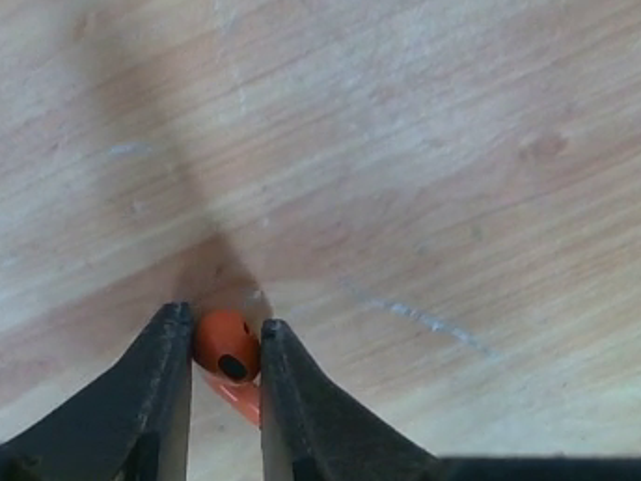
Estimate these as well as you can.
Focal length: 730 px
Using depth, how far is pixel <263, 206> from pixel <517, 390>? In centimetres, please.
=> I get 7.4 centimeters.
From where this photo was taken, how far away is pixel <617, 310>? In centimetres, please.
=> It's roughly 16.8 centimeters from the lens.
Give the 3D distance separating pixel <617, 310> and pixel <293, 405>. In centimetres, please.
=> Straight line: 10.1 centimeters.
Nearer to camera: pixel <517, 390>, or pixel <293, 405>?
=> Pixel <293, 405> is in front.
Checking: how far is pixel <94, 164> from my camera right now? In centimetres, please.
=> Estimated at 13.4 centimeters.
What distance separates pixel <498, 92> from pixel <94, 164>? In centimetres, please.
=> 7.8 centimeters or so.
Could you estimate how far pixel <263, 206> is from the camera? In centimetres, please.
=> Depth: 14.3 centimeters.
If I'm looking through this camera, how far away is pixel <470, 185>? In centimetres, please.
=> Looks like 15.0 centimeters.
